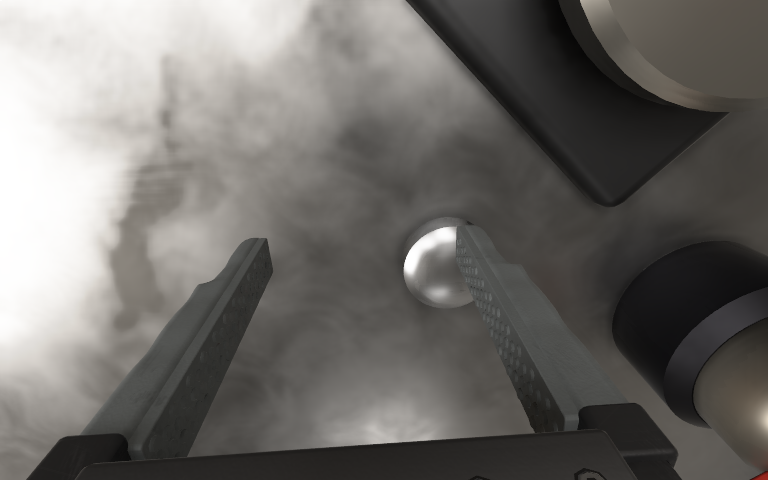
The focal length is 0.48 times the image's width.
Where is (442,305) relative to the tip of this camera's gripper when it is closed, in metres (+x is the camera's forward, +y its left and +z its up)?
(0.086, -0.048, -0.040)

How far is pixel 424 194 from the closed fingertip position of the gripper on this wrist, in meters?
0.090

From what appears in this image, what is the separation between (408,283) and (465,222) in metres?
0.054

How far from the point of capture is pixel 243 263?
0.142 meters

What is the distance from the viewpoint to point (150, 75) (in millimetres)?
210

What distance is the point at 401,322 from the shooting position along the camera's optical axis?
0.934 ft

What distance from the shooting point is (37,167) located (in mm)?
228

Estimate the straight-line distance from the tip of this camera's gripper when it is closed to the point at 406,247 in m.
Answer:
0.085

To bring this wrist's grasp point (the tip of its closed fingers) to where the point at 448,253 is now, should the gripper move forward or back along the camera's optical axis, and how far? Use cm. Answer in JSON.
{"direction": "forward", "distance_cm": 6.7}

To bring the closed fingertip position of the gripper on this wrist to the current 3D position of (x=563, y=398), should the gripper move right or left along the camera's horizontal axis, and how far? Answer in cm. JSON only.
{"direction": "right", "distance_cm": 4.6}

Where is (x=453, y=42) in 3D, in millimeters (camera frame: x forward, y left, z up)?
(197, -36, 102)

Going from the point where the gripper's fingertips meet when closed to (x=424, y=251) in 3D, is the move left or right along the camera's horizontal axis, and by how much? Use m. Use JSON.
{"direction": "right", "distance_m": 0.034}

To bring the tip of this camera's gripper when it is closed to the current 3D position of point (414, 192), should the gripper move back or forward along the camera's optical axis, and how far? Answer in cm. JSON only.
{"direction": "forward", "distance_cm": 7.5}

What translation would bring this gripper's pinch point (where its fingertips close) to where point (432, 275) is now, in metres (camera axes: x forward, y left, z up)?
(0.073, -0.040, -0.018)

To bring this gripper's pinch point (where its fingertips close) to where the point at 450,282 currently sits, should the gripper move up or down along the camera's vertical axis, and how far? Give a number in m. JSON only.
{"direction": "down", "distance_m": 0.023}

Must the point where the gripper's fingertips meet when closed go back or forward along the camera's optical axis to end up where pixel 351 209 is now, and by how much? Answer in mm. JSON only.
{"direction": "forward", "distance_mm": 78}

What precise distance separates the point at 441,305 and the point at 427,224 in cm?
5.5

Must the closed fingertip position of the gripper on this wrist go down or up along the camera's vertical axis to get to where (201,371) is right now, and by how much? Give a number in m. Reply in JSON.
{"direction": "down", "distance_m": 0.029}

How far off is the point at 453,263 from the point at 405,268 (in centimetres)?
3.0

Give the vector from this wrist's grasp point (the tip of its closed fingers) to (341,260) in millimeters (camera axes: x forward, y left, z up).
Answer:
(93, 20, -10)
